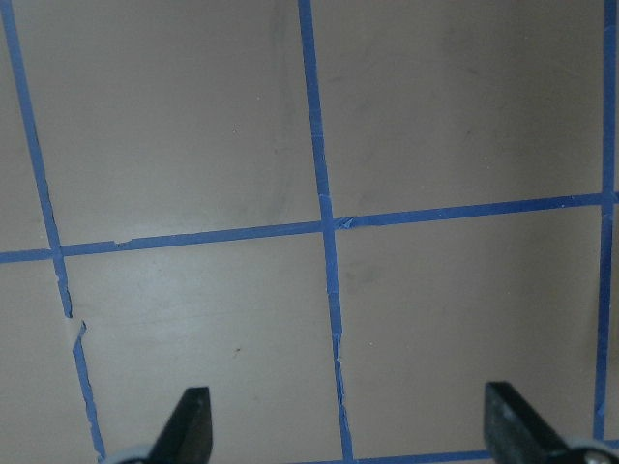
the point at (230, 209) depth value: 39 centimeters
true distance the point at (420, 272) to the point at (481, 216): 7 centimeters
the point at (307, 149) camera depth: 38 centimeters
